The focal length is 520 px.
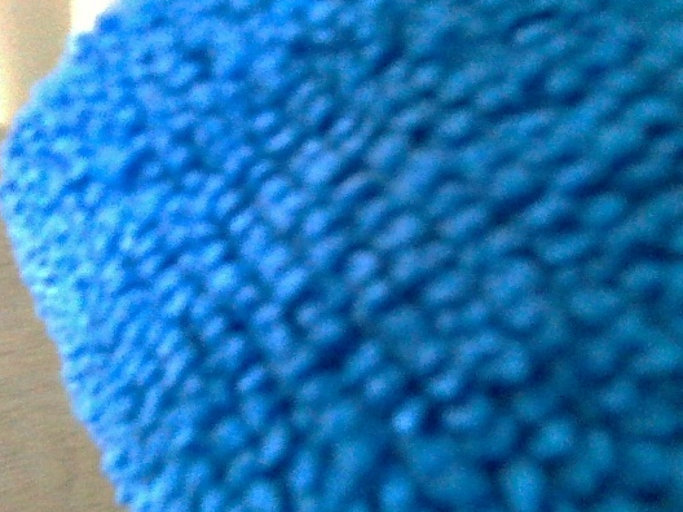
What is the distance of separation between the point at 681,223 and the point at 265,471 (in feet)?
0.17

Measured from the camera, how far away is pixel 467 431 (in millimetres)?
55

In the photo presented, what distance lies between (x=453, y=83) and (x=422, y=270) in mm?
21

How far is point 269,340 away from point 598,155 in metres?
0.04

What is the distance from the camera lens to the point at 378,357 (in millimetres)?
61

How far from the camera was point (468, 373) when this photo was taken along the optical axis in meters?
0.06

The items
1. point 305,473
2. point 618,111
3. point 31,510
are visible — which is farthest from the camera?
point 31,510

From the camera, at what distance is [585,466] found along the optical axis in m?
0.05

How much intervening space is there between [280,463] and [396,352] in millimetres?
19

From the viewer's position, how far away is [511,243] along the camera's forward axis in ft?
0.19

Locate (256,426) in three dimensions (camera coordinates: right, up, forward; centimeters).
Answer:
(-0.9, -1.7, 5.2)

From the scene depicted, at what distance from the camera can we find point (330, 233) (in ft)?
0.17

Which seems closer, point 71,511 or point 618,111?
point 618,111

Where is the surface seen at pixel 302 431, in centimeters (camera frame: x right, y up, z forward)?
(-0.5, -2.1, 6.2)

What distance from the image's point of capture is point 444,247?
5.7 centimetres

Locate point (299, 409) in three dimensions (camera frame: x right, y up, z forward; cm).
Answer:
(-0.5, -1.9, 6.2)

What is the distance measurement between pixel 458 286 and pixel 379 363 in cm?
1.3

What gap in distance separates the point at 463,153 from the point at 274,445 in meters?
0.04

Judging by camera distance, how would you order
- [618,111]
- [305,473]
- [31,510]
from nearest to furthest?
1. [618,111]
2. [305,473]
3. [31,510]

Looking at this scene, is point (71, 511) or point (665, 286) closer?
point (665, 286)

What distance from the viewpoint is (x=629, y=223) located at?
0.05 metres

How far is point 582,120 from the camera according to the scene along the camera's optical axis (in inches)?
1.65
